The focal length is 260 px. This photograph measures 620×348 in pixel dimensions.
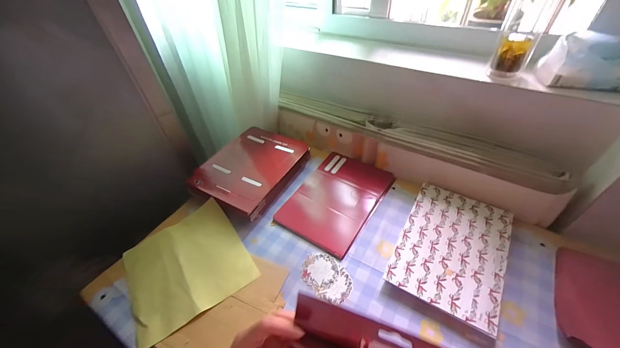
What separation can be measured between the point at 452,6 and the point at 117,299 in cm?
113.0

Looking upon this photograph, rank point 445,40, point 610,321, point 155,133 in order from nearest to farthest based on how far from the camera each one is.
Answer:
point 610,321 < point 155,133 < point 445,40

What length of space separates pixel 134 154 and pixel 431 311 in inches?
30.40

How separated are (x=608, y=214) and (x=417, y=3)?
76.7 cm

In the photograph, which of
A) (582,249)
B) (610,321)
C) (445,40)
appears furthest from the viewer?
(445,40)

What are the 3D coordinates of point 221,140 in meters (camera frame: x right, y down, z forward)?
(-0.346, -0.133, 1.032)

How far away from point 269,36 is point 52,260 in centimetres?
86.6

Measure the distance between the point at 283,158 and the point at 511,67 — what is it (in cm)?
52.9

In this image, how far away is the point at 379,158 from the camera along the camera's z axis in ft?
2.196

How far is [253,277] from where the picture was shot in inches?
19.42

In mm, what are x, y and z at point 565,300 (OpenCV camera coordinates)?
(422, 209, 434)

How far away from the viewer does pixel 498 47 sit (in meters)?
0.520

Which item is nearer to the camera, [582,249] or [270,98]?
[582,249]

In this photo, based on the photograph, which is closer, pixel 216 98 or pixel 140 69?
pixel 140 69

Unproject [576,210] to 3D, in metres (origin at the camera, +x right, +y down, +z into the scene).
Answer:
(0.506, 0.069, 0.499)

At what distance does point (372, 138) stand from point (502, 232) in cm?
32.1

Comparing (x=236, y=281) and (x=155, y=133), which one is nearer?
(x=236, y=281)

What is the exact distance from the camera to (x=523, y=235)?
0.534 metres

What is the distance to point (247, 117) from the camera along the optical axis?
808 millimetres

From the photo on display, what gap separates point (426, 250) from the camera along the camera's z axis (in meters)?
0.495

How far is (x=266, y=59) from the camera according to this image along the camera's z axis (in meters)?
0.660

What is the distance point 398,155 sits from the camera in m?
0.618

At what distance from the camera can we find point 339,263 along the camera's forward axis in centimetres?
50.7
